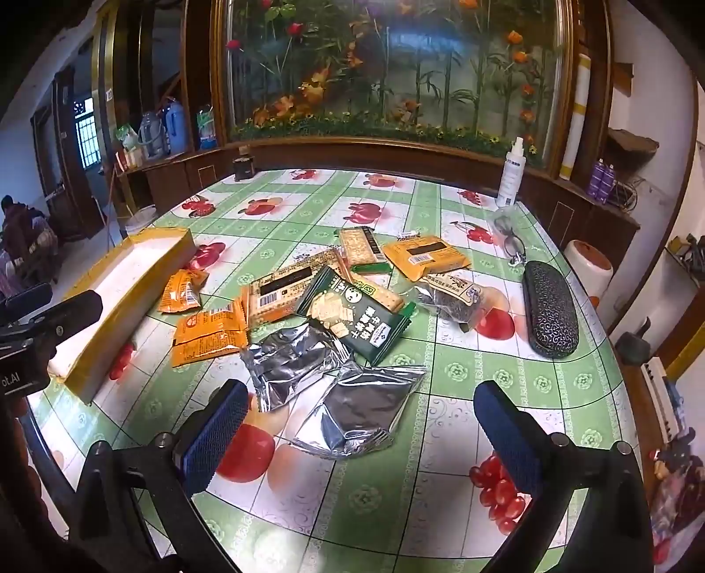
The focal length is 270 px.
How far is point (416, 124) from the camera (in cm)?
108.2
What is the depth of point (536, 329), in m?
0.237
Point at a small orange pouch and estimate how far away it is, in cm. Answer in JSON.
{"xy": [179, 297], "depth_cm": 27.3}
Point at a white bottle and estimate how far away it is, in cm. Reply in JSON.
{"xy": [515, 161], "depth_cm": 44.9}
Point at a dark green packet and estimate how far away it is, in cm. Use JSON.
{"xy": [375, 327], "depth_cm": 23.5}
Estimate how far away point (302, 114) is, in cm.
112.1
